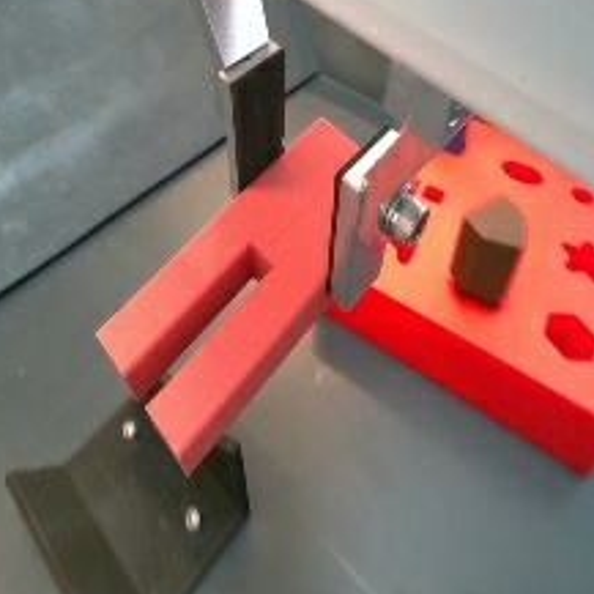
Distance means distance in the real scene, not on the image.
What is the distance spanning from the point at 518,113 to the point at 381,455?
0.910 feet

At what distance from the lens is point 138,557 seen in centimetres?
27.1

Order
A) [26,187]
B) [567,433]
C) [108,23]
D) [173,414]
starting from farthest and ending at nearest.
[108,23] → [26,187] → [567,433] → [173,414]

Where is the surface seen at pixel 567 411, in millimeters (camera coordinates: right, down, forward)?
(183, 58, 291)

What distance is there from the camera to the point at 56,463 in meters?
0.311

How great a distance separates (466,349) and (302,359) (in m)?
0.129

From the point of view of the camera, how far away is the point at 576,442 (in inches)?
11.80

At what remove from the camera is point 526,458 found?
0.318m

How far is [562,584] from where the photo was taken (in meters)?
0.273

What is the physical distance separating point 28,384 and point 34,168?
172 mm

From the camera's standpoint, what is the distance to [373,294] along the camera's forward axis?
34.3cm

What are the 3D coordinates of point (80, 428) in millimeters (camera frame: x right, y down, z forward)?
(-170, 78, 327)

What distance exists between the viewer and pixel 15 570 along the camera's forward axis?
27.1 centimetres

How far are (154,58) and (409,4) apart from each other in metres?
0.497

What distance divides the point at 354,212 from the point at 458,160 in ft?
1.165

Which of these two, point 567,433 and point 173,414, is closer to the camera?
point 173,414

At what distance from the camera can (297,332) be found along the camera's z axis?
0.140 meters

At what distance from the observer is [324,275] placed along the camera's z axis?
0.143 metres

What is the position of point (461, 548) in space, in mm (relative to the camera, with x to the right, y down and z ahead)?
(109, 126, 283)

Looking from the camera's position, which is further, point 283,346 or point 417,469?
point 417,469

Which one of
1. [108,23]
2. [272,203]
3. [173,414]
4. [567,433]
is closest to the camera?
[173,414]

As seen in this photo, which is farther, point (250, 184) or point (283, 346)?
point (250, 184)

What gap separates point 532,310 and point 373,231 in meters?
0.258
